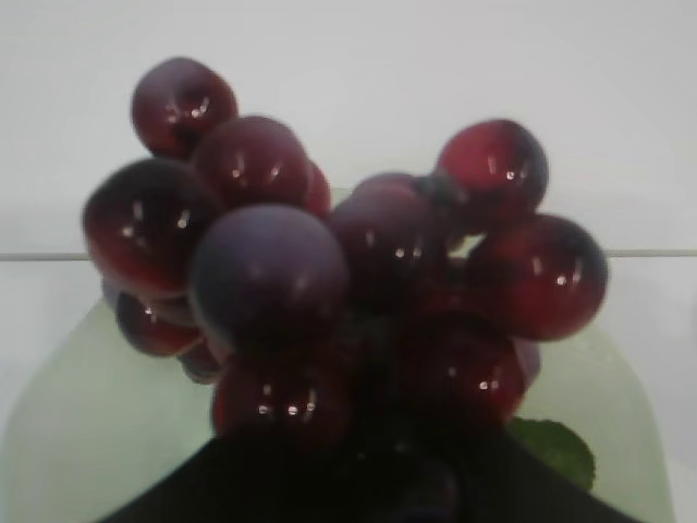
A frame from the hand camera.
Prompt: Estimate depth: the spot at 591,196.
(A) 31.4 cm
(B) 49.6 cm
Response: A

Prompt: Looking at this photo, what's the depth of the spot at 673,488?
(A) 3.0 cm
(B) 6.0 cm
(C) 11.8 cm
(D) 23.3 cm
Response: D

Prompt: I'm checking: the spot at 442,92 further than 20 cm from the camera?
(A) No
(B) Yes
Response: B

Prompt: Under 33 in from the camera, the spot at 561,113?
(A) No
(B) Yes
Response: B

